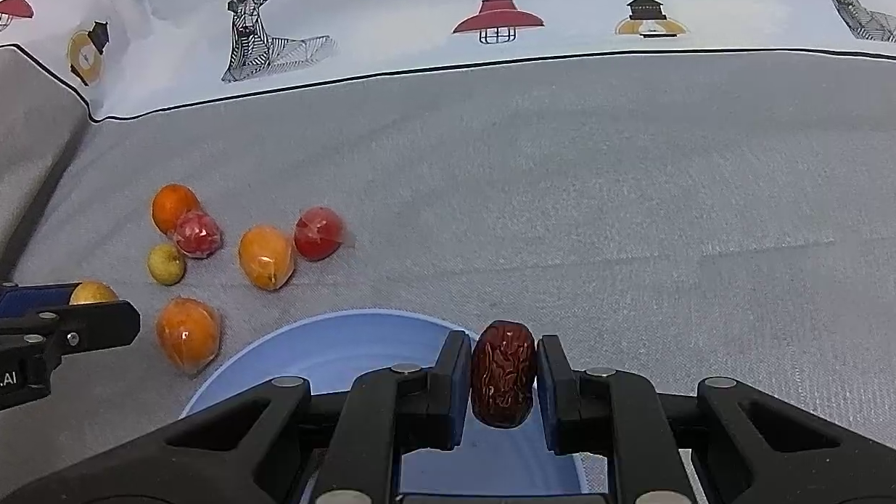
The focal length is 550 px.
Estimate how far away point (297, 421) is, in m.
0.08
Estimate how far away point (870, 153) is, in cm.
33.2
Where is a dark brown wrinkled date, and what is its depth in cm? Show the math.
Position in the image: (503, 367)
Endpoints: (503, 321), (503, 428)
Size in the image = 428 − 321 = 107 px
Physical size ≈ 2.8 cm
Depth = focal length × physical size / size in the image = 550 × 2.8 / 107 = 14.4 cm
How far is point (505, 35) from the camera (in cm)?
46.4
